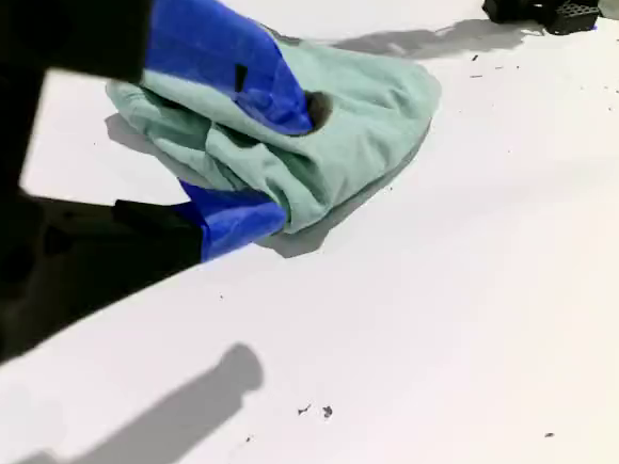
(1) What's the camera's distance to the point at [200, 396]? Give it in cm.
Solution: 14.1 cm
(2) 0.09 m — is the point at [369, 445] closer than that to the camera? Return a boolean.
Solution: false
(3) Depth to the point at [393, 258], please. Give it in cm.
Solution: 18.5 cm
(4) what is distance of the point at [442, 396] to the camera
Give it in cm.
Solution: 14.4 cm
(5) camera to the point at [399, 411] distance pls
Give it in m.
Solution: 0.140 m
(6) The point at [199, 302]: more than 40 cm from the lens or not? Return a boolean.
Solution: false
